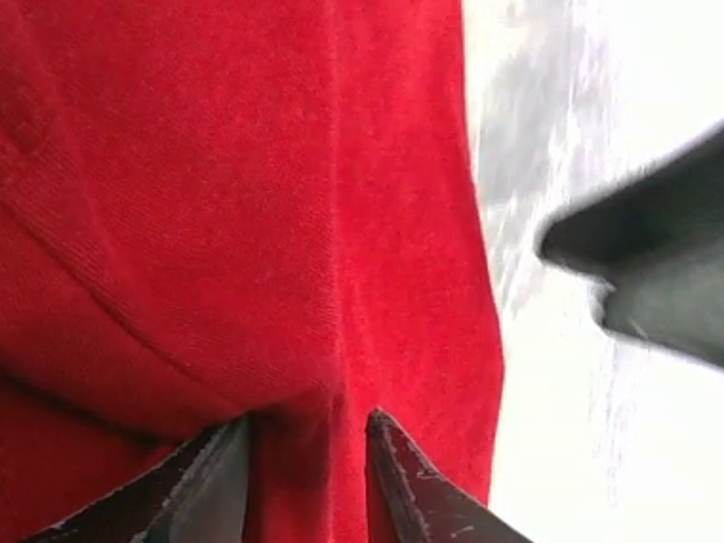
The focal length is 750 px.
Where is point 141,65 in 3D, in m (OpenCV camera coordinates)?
(-0.032, -0.030, 0.111)

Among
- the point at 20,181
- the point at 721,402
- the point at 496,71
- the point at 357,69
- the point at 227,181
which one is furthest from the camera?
the point at 721,402

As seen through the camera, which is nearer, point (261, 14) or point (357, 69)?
point (261, 14)

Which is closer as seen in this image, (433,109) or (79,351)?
(79,351)

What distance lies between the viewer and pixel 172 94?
0.115 m

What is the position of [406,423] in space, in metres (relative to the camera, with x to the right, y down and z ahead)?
(0.012, 0.041, 0.199)

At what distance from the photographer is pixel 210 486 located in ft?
0.332

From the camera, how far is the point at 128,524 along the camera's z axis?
0.084 meters

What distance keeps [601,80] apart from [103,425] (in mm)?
361

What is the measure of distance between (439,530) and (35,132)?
0.072 m

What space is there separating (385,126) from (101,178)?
0.095 metres

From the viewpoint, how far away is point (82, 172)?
104 mm

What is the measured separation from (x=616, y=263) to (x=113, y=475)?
17.5cm

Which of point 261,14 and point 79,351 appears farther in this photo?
point 261,14

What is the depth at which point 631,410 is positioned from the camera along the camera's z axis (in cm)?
54.8

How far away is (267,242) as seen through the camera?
0.128 m

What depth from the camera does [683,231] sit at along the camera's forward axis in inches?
9.36

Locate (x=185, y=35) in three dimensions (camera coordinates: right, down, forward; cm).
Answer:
(-2.7, -3.6, 11.6)

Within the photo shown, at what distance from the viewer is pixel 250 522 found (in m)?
0.144

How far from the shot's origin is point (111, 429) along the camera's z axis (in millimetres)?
117

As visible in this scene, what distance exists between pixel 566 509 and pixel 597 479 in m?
0.074

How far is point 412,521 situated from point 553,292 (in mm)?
278

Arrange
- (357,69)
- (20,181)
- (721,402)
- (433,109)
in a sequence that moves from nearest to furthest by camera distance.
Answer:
(20,181) < (357,69) < (433,109) < (721,402)
